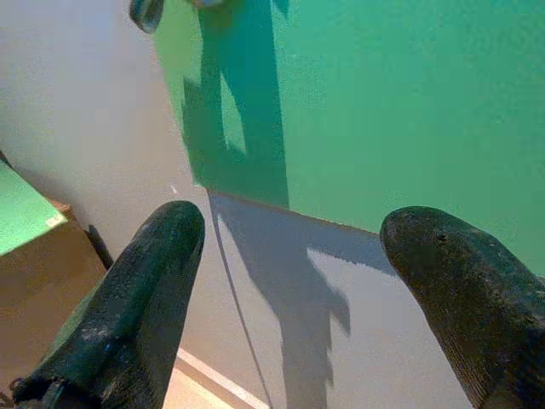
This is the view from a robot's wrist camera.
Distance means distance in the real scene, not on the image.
What distance is there between point (439, 285) and point (483, 373)?
=> About 0.018 metres.
Where along the depth axis is point (439, 285), counting from the camera?
=> About 0.077 metres.
Which is further into the scene, point (186, 226) or point (483, 373)?
=> Point (186, 226).
